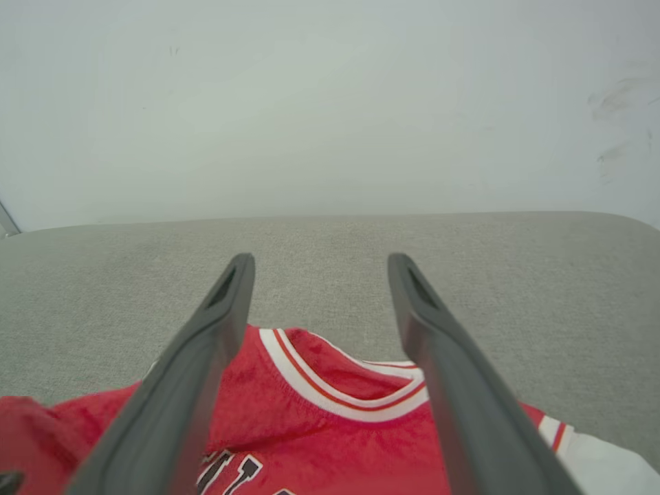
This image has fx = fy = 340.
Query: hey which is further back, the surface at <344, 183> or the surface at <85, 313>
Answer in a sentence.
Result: For the surface at <344, 183> versus the surface at <85, 313>, the deeper object is the surface at <344, 183>.
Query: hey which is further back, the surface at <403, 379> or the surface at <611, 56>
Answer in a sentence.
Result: For the surface at <403, 379> versus the surface at <611, 56>, the deeper object is the surface at <611, 56>.
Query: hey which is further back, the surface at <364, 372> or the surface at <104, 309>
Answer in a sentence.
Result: For the surface at <364, 372> versus the surface at <104, 309>, the deeper object is the surface at <104, 309>.
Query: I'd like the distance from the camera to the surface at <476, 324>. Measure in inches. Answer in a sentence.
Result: The camera is separated from the surface at <476, 324> by 11.8 in.
